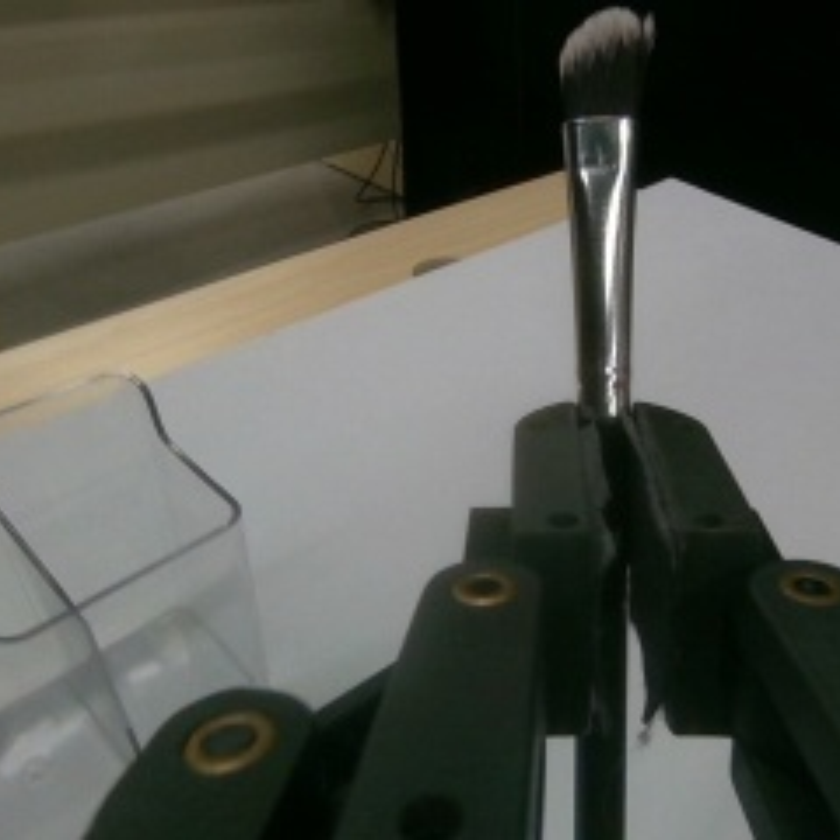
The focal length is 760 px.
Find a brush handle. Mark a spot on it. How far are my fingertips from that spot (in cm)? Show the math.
Where the fingertips would meet: at (598, 470), depth ≈ 11.4 cm
Brush handle: at (600, 134), depth ≈ 9.5 cm
Forward = object depth - fingertip depth = 9.5 - 11.4 = -1.9 cm
Right of the fingertips ≈ -0.1 cm
Down from the fingertips ≈ -4.3 cm
Straight-line distance = √(forward² + right² + down²) = √((-1.9)² + (-0.1)² + (-4.3)²) = 4.7 cm
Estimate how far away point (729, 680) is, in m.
0.078
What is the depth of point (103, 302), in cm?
159.1
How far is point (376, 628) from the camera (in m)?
0.274
